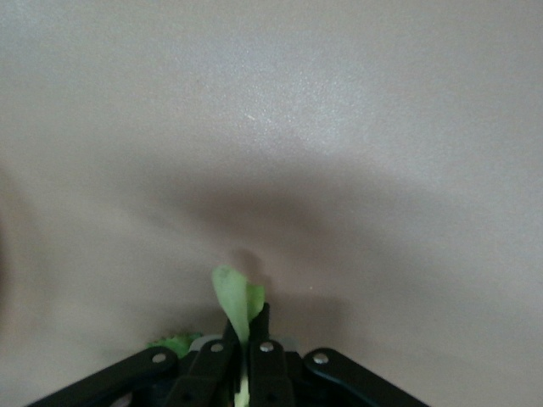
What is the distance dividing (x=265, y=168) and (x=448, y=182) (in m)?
0.085

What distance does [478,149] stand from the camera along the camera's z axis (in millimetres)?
149

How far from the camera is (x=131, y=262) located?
167 millimetres

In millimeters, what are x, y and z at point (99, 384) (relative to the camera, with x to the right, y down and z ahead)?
(-52, 53, 96)

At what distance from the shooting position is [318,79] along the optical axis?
0.149 m

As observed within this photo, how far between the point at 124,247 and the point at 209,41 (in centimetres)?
10.9

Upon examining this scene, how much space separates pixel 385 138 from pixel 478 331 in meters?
0.106

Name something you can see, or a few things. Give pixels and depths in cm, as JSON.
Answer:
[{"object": "leaf", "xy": [237, 296], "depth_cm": 15.1}]

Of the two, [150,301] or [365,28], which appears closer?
[365,28]

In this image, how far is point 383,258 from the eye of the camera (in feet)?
0.520

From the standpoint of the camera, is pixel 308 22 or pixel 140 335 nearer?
pixel 308 22

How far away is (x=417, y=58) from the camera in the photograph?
0.145 m

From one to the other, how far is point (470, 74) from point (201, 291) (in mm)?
162

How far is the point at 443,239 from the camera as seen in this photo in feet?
0.510

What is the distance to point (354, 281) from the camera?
16.1 cm

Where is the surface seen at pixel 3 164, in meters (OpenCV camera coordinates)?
(-0.136, -0.021, 0.164)

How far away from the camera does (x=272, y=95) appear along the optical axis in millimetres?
151
